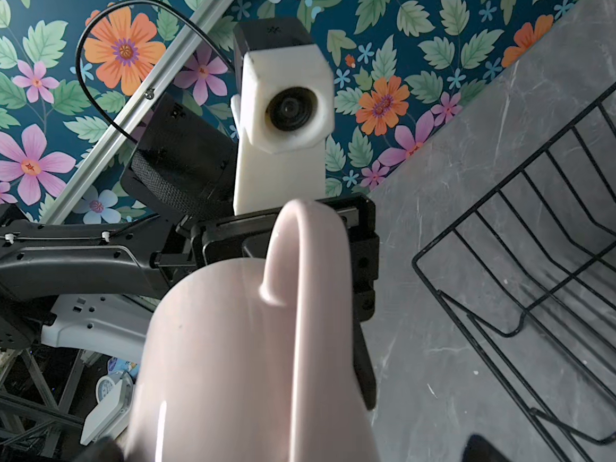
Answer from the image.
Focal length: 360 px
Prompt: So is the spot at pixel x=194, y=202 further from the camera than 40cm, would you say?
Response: No

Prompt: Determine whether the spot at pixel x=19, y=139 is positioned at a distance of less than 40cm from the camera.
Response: No

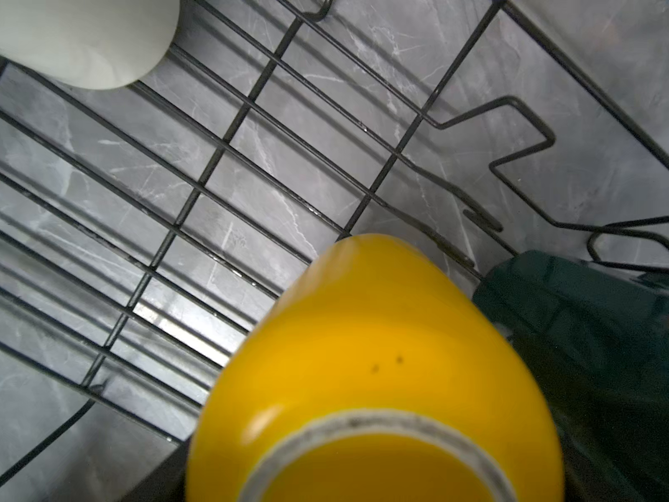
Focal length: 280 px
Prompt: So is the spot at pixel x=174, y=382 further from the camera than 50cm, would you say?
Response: No

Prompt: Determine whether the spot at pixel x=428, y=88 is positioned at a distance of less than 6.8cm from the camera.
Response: No

